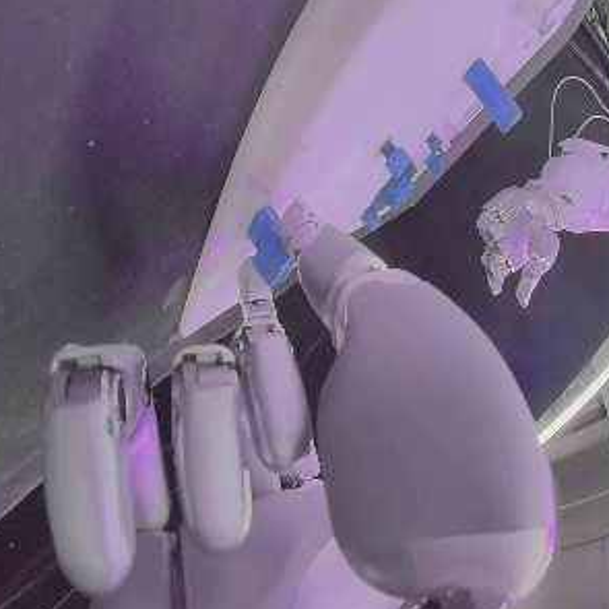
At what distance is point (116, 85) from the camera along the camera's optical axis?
0.046m

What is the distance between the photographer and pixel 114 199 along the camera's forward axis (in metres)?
0.068

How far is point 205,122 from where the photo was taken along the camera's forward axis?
0.241 feet

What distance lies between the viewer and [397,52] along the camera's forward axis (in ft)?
0.246

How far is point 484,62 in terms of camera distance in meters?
0.117

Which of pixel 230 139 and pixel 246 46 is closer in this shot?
pixel 246 46

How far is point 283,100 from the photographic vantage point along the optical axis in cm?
7.8

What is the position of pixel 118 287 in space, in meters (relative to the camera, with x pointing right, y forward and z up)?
(-0.075, 0.099, 0.006)

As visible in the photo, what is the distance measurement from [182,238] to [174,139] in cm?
4.5

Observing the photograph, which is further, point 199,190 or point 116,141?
point 199,190

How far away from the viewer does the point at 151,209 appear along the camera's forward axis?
84mm

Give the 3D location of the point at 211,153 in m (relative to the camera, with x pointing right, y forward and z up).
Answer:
(-0.031, 0.086, 0.040)

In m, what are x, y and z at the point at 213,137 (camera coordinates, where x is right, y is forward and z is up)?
(-0.029, 0.081, 0.043)

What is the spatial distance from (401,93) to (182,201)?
95 millimetres

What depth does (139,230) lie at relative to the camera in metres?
0.086

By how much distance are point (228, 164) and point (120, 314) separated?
0.073 meters

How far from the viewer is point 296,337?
2.955ft

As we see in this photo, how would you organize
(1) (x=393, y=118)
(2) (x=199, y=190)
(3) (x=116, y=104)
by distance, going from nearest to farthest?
(3) (x=116, y=104)
(2) (x=199, y=190)
(1) (x=393, y=118)

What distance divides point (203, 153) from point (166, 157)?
14mm

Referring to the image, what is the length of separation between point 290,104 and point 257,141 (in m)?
0.016

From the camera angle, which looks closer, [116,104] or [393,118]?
[116,104]

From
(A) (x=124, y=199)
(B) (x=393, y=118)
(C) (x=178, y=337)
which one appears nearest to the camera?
(A) (x=124, y=199)

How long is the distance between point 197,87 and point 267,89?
24 millimetres
